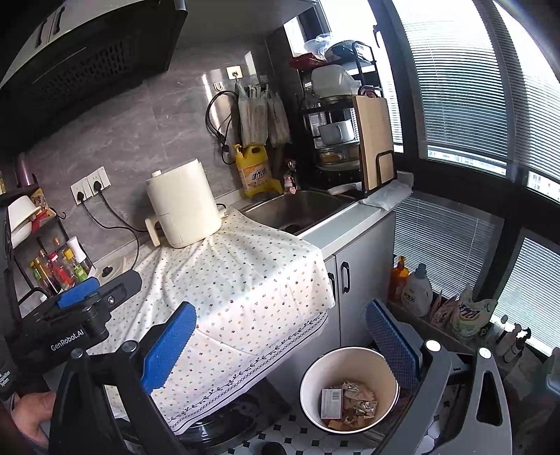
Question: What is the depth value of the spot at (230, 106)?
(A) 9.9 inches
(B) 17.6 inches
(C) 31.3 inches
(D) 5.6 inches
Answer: C

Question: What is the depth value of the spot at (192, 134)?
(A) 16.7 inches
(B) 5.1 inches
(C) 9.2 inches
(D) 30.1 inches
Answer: D

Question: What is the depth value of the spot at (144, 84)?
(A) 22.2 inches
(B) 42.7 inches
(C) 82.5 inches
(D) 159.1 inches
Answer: A

